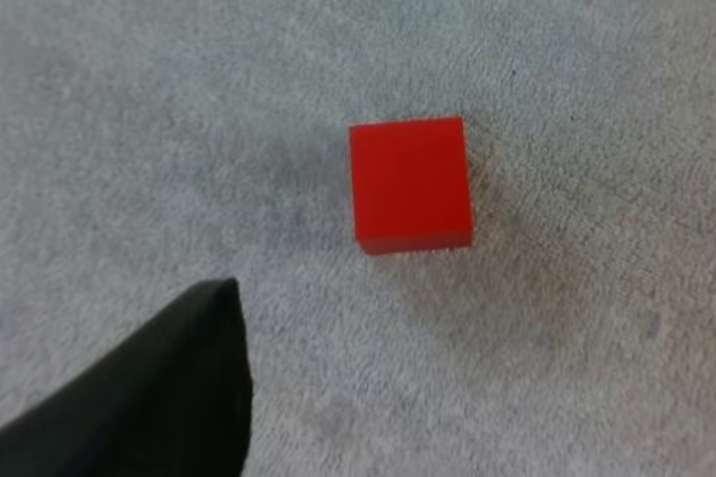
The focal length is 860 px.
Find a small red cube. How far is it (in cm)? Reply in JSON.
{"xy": [411, 179], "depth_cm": 28.7}
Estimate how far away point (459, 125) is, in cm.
29.2
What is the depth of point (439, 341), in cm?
30.9
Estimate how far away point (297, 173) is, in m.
0.33
